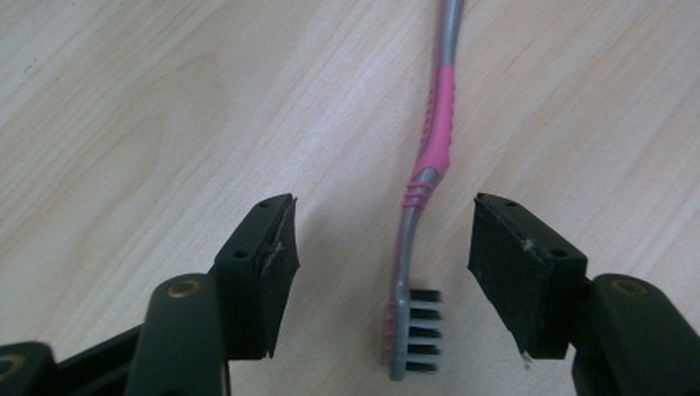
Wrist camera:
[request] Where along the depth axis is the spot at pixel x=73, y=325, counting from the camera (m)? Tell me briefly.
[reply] Seen from the camera, the spot at pixel x=73, y=325 lies at a depth of 0.123 m.
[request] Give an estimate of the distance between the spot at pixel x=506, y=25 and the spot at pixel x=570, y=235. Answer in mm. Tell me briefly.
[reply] distance from the spot at pixel x=506, y=25 to the spot at pixel x=570, y=235 is roughly 82 mm
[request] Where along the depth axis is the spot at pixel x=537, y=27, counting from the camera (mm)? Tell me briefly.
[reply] From the lens, the spot at pixel x=537, y=27 is about 136 mm away.
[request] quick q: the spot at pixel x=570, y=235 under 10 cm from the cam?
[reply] No
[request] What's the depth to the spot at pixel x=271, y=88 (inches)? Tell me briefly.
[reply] The distance from the camera to the spot at pixel x=271, y=88 is 5.2 in.
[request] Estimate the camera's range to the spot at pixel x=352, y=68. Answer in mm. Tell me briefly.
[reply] The z-distance from the camera to the spot at pixel x=352, y=68 is 134 mm.
